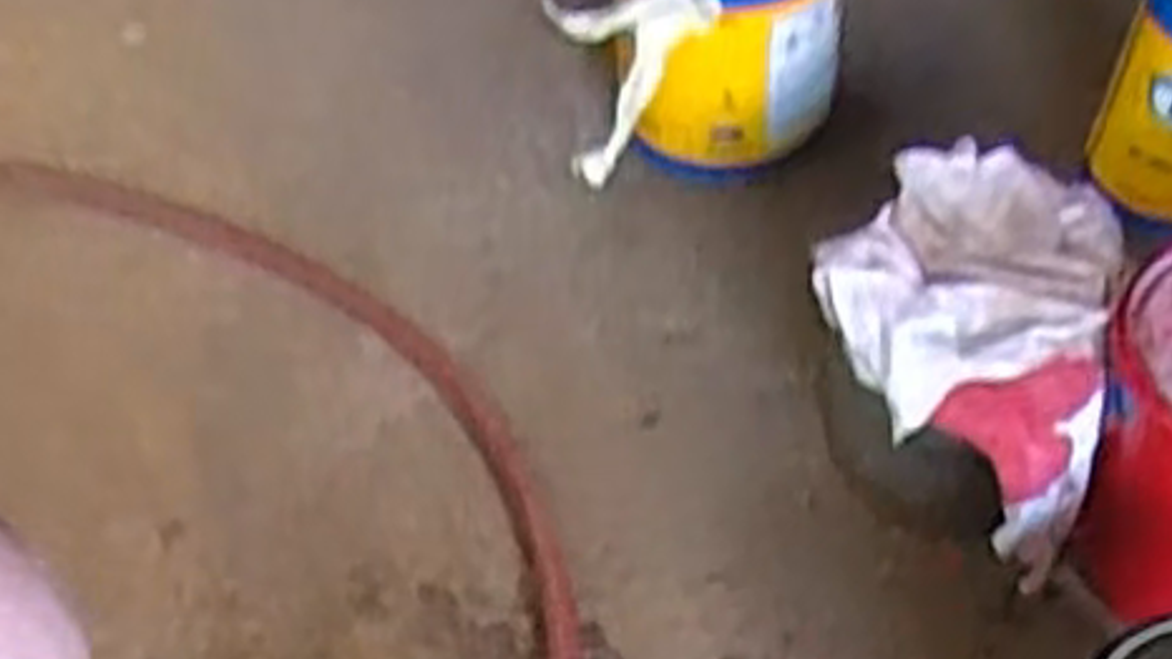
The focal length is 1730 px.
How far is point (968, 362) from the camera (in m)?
0.634
